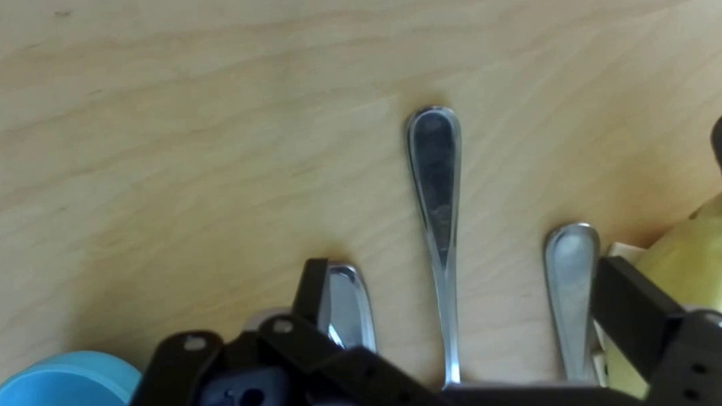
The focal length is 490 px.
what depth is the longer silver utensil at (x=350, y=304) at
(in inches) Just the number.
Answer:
8.7
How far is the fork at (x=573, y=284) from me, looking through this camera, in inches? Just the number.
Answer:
8.7
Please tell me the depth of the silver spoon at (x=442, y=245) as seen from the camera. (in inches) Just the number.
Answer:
8.6
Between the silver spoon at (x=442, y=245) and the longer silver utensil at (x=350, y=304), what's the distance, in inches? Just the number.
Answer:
1.9
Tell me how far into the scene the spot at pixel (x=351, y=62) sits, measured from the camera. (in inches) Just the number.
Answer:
7.9
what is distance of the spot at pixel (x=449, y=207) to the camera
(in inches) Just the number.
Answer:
8.4
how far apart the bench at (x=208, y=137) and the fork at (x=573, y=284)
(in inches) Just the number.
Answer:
6.8
